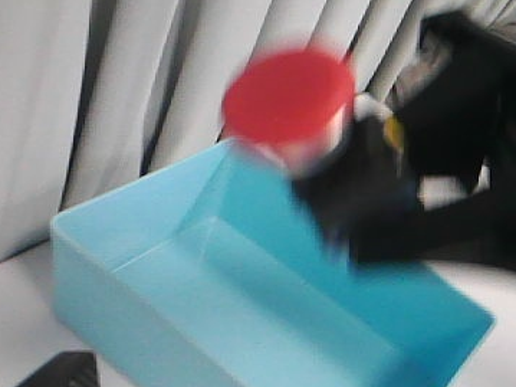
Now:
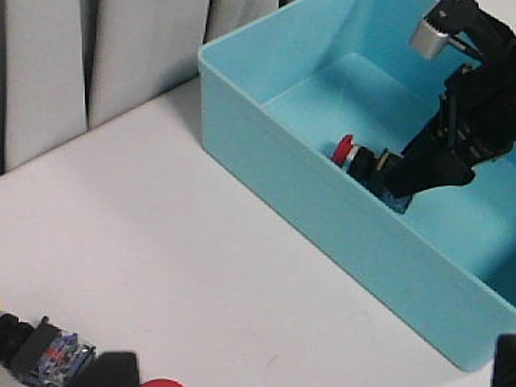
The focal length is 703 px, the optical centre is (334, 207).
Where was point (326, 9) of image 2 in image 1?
[186, 178]
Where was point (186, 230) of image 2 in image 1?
out of view
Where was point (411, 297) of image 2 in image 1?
out of view
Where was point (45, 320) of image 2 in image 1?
out of view
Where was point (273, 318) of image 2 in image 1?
out of view
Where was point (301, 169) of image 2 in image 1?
[153, 335]
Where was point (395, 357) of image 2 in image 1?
out of view
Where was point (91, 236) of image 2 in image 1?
out of view
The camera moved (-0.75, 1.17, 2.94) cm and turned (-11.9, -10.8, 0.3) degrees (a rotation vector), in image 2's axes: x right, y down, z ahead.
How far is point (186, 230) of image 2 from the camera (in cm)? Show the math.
In image 1: out of view, so can't triangulate
Estimated depth: about 54.9 cm
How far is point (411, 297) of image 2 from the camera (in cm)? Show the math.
In image 1: out of view, so can't triangulate
Estimated depth: about 51.1 cm
